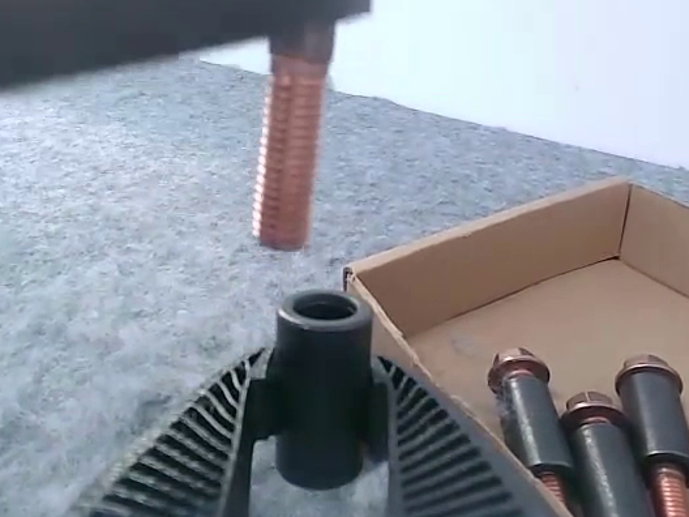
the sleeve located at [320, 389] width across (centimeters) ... 1.9
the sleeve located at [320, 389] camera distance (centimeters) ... 11.7
